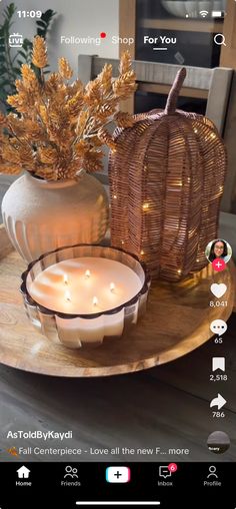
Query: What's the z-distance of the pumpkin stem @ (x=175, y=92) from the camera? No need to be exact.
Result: ~115cm
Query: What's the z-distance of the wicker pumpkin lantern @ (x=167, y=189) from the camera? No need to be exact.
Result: ~117cm
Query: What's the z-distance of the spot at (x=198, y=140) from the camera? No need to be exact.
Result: ~118cm
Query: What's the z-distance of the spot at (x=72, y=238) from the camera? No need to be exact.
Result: ~125cm
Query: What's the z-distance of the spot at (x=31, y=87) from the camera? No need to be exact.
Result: ~117cm
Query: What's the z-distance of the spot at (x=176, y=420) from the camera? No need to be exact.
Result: ~103cm
